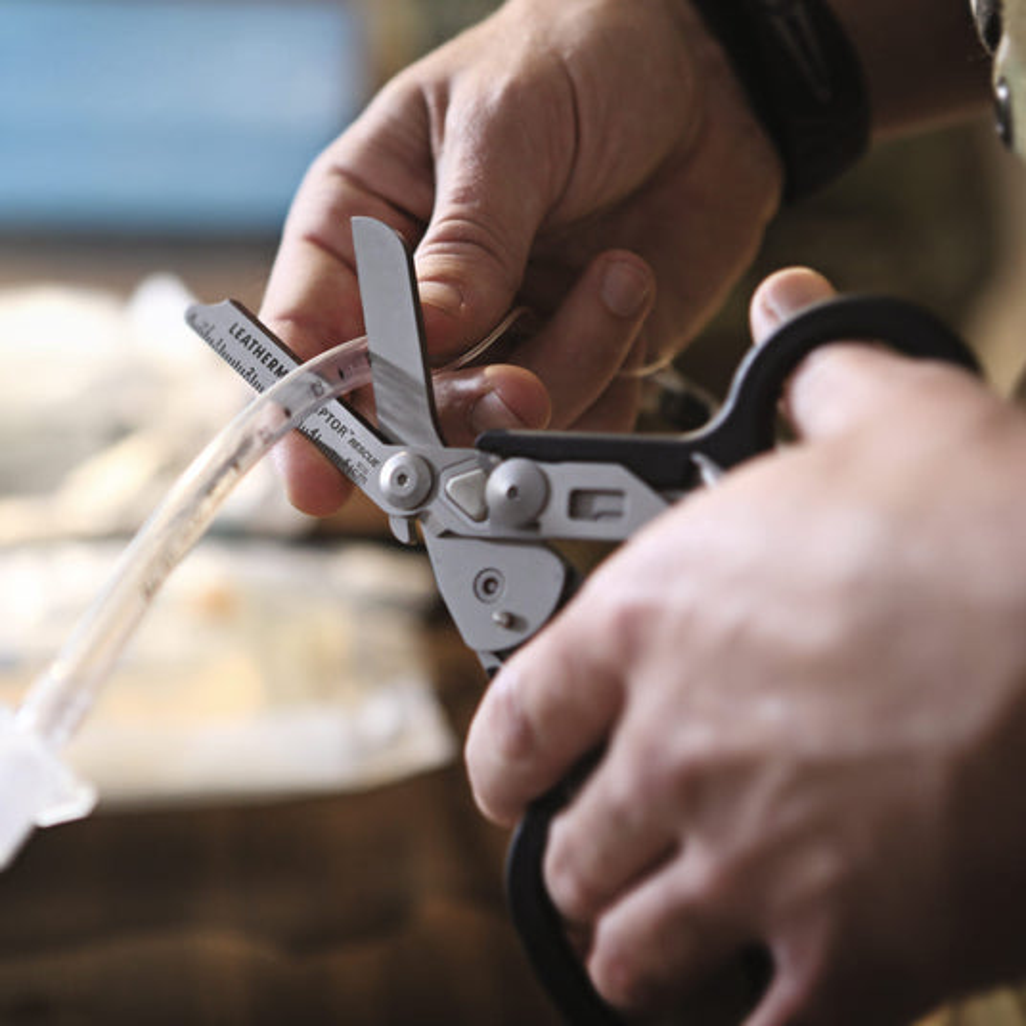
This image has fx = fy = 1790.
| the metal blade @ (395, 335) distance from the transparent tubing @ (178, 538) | 6 cm |
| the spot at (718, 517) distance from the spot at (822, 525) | 2 cm |
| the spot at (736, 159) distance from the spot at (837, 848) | 28 cm |
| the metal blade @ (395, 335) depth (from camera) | 37 cm |
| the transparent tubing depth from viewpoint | 36 cm |
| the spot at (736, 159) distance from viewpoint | 52 cm |
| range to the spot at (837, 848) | 29 cm |
